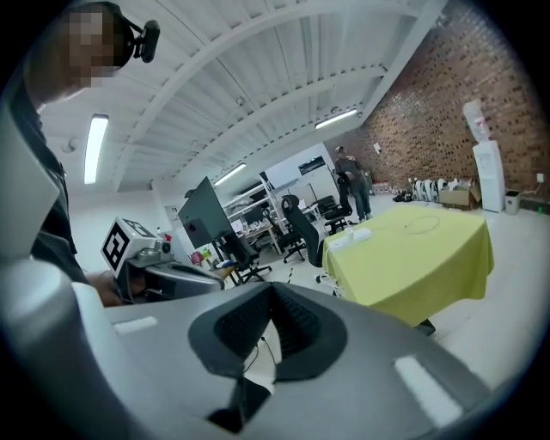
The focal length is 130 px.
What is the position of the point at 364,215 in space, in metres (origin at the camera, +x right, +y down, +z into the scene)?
(1.890, -0.041, 2.381)

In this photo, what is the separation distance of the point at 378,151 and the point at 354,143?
143.2 cm

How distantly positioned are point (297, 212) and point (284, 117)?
251.5 cm

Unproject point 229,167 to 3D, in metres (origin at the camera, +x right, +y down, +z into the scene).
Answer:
(-1.459, -1.646, 3.961)

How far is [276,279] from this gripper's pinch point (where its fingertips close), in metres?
2.086

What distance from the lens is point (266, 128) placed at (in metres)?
2.744

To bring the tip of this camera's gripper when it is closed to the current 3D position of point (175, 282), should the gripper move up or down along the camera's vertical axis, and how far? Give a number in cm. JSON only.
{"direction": "down", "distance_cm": 3.0}

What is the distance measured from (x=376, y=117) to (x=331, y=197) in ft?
9.156

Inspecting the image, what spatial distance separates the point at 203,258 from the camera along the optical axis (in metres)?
2.378

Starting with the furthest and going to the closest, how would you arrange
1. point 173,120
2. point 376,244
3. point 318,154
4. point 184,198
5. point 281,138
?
point 318,154 > point 281,138 > point 184,198 > point 173,120 > point 376,244

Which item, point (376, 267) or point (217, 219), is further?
point (217, 219)

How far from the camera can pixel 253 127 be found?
8.187 feet

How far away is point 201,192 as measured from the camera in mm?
1429

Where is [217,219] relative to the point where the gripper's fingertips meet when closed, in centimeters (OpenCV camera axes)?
(-64.6, -2.6, 131.6)

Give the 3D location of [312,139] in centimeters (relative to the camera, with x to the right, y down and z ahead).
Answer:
(120.1, -245.7, 364.2)

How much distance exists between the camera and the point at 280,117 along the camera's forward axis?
97.56 inches

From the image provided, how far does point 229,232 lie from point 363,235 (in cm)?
127.4

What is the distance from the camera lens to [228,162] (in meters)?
3.638

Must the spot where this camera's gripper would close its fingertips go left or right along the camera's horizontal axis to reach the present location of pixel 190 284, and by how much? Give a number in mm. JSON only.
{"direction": "left", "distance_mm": 101}

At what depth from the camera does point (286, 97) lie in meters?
1.844

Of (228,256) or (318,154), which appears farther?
(318,154)

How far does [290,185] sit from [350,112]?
3.235 meters

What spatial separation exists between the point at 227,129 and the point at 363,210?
10.504 ft

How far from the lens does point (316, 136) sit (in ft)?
11.729

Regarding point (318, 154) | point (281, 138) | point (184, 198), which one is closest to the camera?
point (184, 198)

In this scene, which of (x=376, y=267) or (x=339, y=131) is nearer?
(x=376, y=267)

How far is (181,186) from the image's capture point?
307.7cm
